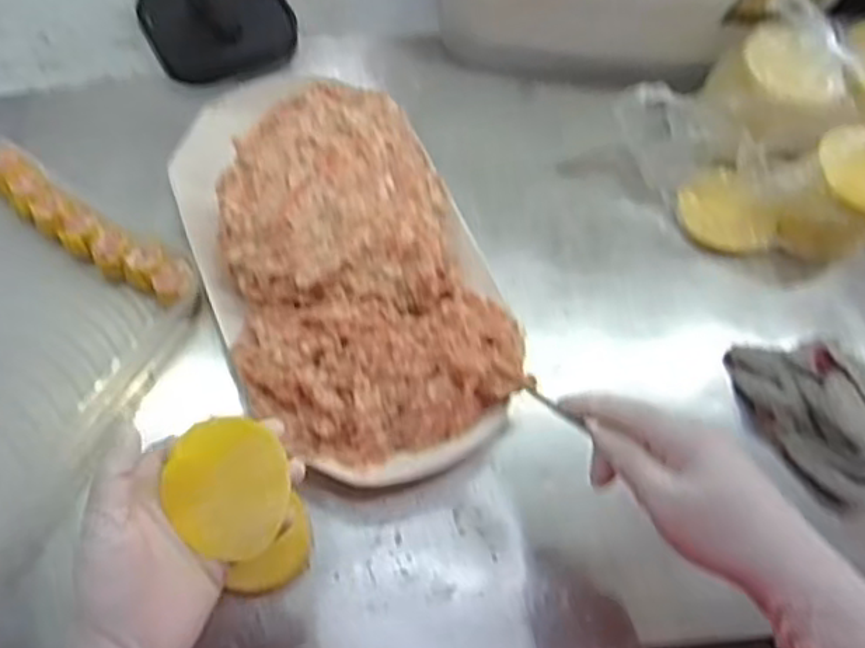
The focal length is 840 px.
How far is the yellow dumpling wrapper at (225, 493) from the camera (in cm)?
44.6
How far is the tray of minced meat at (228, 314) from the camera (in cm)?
59.6
